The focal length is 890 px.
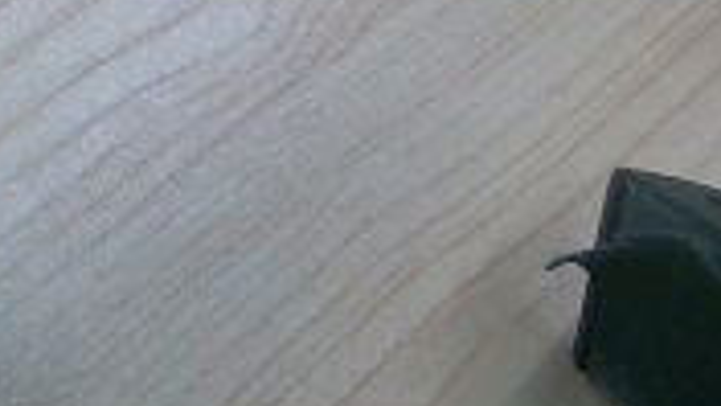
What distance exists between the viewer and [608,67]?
134 mm

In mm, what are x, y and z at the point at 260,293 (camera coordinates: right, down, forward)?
(-12, 11, 108)

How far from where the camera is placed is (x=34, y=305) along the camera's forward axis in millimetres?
101

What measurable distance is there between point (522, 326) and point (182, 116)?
0.164 feet

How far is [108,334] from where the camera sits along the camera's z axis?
0.102m

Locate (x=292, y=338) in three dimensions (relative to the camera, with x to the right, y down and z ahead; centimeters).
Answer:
(-0.8, 1.6, 10.6)

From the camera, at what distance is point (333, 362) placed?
0.106 m

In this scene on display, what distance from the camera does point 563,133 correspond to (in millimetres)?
128

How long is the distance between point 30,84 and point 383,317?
0.056 m

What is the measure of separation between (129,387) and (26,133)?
37mm

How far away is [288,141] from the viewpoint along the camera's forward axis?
119 mm

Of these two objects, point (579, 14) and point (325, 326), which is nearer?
point (325, 326)

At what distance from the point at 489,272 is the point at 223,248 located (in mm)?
33

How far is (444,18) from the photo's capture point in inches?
5.25

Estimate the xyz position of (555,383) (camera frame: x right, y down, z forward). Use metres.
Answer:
(0.022, 0.021, 0.110)

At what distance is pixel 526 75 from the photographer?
0.131m

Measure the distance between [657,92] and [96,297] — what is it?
8.2 cm

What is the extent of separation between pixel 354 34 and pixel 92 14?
3.7 cm

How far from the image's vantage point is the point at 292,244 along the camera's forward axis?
11.2 cm
